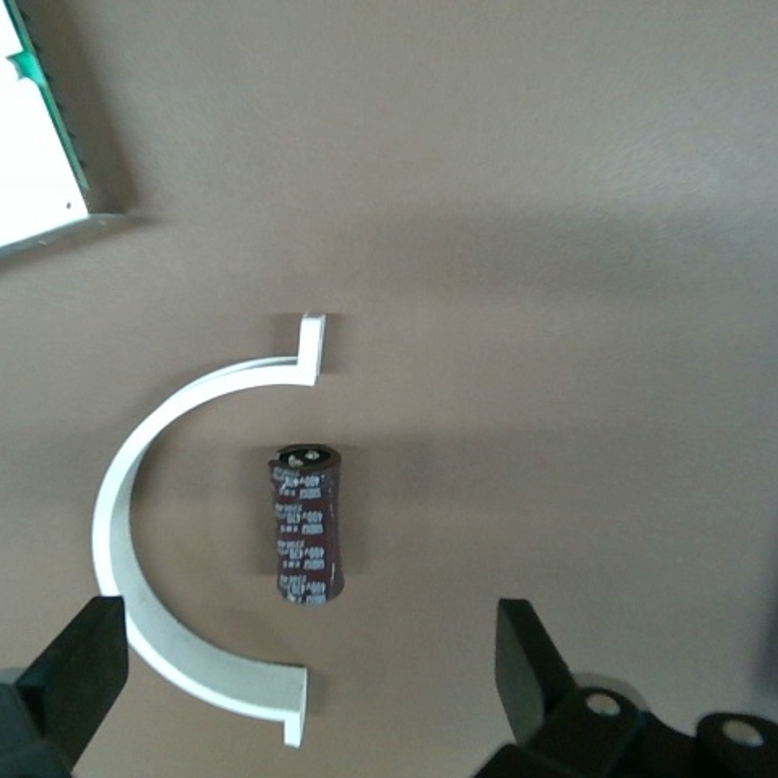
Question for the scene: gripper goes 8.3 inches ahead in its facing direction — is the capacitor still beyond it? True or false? False.
